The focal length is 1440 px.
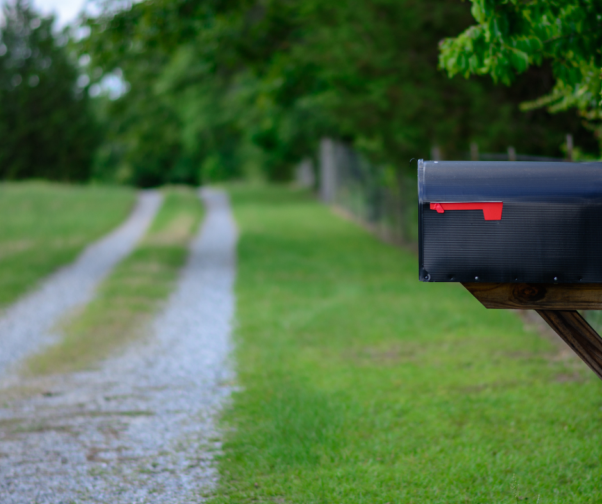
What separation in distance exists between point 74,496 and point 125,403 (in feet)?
11.2

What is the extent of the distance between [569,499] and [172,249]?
24213 mm

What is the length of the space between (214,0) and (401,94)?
5.51 metres

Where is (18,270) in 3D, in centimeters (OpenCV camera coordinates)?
(-517, 35, 2636)

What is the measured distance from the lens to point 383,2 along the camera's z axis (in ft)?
68.5

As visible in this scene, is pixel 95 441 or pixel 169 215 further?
pixel 169 215

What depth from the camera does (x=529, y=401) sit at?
36.1ft

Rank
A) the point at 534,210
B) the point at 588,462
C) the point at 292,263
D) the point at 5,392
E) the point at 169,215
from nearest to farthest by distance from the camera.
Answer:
the point at 534,210 < the point at 588,462 < the point at 5,392 < the point at 292,263 < the point at 169,215

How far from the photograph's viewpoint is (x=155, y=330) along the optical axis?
55.6 ft

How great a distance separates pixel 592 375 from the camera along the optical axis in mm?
12281

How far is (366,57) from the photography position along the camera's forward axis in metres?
21.9

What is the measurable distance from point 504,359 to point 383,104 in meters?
9.21

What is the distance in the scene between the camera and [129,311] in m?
18.7

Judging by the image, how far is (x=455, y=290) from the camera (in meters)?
20.6

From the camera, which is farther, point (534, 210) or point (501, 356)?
point (501, 356)

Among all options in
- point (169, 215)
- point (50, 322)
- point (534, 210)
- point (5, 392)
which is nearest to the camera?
point (534, 210)

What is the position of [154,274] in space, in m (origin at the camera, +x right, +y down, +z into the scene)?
(-2.54, 0.38, 25.06)

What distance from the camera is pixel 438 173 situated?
6461mm

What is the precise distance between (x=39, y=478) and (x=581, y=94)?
5017mm

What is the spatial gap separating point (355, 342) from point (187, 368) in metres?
2.15

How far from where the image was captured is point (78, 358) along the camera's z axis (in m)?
14.4

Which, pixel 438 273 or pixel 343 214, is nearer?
pixel 438 273

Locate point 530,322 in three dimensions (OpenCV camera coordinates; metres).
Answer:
(2.63, 0.80, 16.48)
